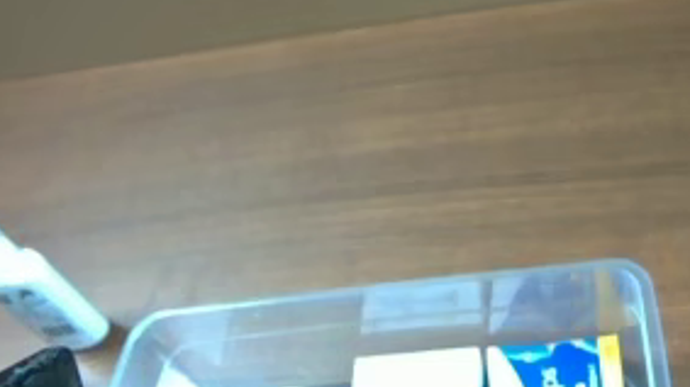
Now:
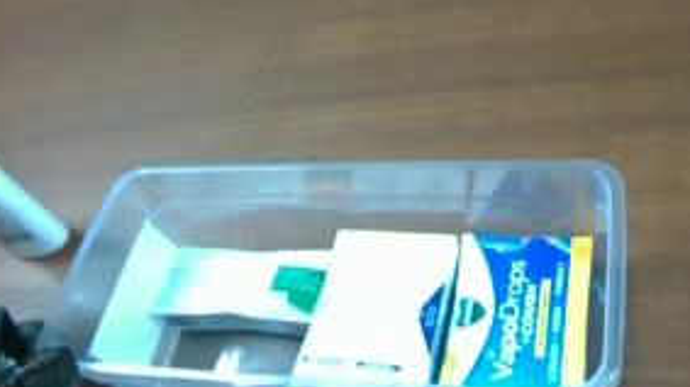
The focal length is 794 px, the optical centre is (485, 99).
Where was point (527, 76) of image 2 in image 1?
[559, 172]
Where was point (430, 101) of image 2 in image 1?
[464, 196]
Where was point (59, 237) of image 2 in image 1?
[100, 330]
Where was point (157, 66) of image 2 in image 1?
[198, 160]
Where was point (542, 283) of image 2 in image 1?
out of view
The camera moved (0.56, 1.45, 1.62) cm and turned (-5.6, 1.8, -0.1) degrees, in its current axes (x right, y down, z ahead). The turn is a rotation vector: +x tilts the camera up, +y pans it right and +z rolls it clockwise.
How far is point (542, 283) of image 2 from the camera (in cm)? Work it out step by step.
Match in image 1: out of view, so can't triangulate
Depth ≈ 45.3 cm
